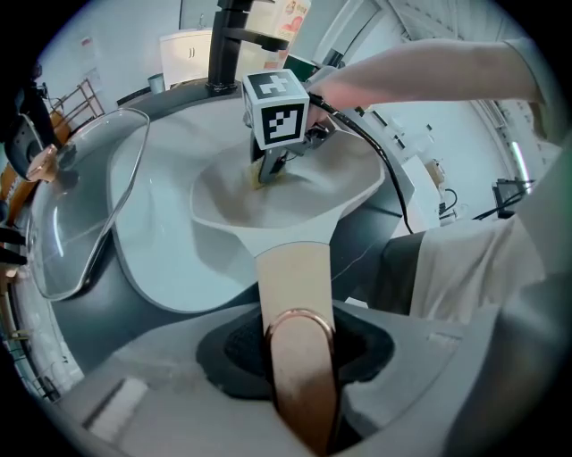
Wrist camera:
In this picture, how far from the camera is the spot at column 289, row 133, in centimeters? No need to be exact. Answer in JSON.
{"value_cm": 16}
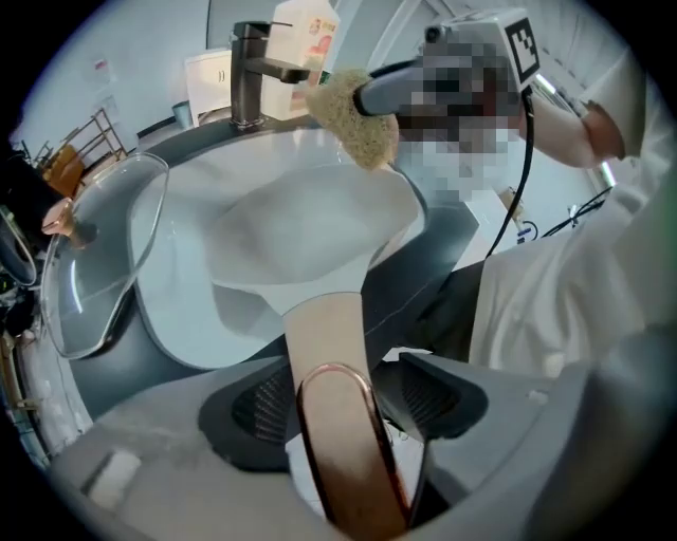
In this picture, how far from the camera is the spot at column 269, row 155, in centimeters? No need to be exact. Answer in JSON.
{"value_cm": 23}
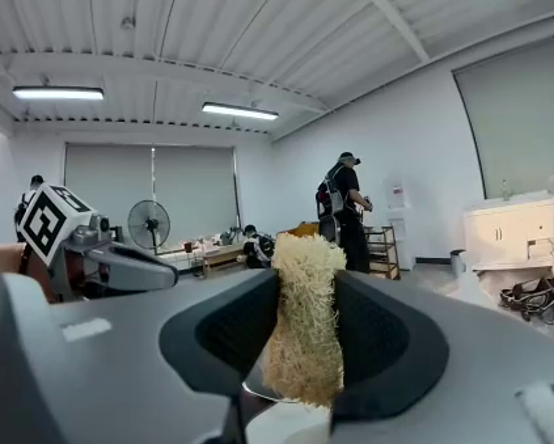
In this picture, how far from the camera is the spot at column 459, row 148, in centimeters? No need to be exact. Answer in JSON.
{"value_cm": 166}
